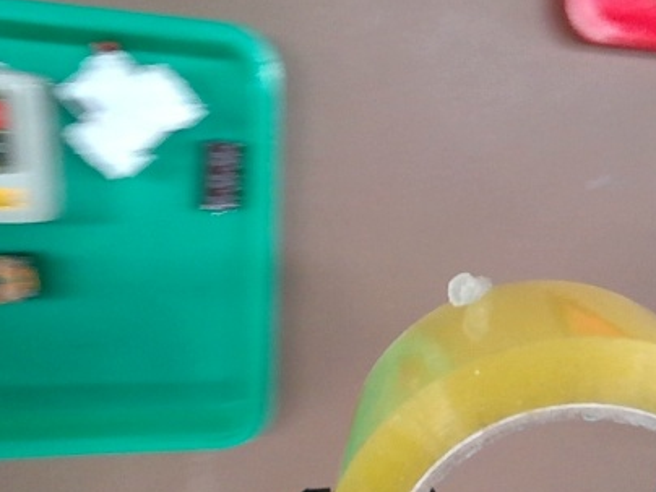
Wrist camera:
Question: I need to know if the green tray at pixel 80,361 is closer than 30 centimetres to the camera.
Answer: no

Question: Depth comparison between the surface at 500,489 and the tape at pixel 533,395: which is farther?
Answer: The farther one is the surface at 500,489.

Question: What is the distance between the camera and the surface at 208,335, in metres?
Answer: The camera is 0.536 metres from the surface at 208,335.

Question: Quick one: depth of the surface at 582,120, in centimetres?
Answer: About 53.9 centimetres.

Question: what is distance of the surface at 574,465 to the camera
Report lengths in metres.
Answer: Roughly 0.616 metres from the viewpoint.

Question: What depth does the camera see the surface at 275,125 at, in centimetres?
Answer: 48.3 centimetres, roughly.

